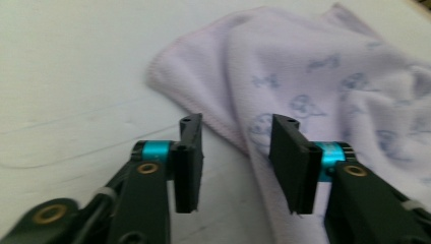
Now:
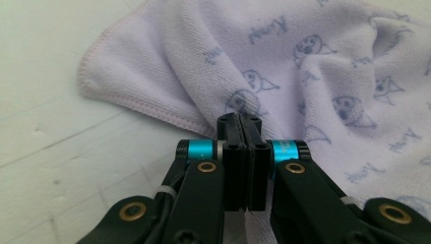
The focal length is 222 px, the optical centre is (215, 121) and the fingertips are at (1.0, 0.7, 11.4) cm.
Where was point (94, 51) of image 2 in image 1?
[167, 51]
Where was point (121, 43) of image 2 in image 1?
[189, 51]
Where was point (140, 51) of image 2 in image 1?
[204, 61]
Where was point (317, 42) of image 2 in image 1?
[361, 79]
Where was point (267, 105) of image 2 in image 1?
[315, 129]
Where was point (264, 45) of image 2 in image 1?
[316, 75]
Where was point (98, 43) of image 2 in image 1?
[171, 46]
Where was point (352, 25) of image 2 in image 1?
[392, 70]
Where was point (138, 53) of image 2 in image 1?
[202, 62]
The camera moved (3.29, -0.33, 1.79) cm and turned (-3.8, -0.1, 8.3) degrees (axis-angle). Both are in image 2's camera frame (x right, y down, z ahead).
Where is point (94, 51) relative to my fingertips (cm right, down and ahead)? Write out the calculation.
Same point in image 1: (167, 51)
Lens distortion: small
Without the rotation = (167, 51) rotated by (3.8, 0.1, -8.3) degrees = (155, 42)
Disparity in x = 155 - 94 = 61 px
Pixels from centre = 155 - 215 = -60 px
Depth = (focal length * move right - pixels from centre * move ahead) / disparity = (222 * 3.29 - (-60) * 1.79) / 61 = (730.38 - (-107.4)) / 61 = 837.78 / 61 = 13.7 cm
Right of the camera ≈ -7.6 cm
Down from the camera ≈ -4.4 cm
From the fingertips = (right, down, depth) - fingertips = (-7.6, -4.4, 13.7) - (1.0, 0.7, 11.4) = (-8.6, -5.1, 2.3) cm
Between the fingers? no
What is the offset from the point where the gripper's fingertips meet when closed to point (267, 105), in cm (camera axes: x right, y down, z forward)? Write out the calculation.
Same point in image 1: (315, 129)
Lens distortion: small
Without the rotation = (315, 129) rotated by (3.8, 0.1, -8.3) degrees = (315, 100)
Disparity in x = 315 - 267 = 48 px
Pixels from centre = 315 - 215 = 100 px
Depth = (focal length * move right - pixels from centre * move ahead) / disparity = (222 * 3.29 - 100 * 1.79) / 48 = (730.38 - 179) / 48 = 551.38 / 48 = 11.5 cm
Right of the camera = (x - centre x) * depth / focal length = (267 - 215) * 11.5 / 222 = 2.7 cm
Down from the camera = (y - centre y) * depth / focal length = (105 - 121) * 11.5 / 222 = -0.8 cm
From the fingertips = (right, down, depth) - fingertips = (2.7, -0.8, 11.5) - (1.0, 0.7, 11.4) = (1.7, -1.5, 0.1) cm
Between the fingers? maybe
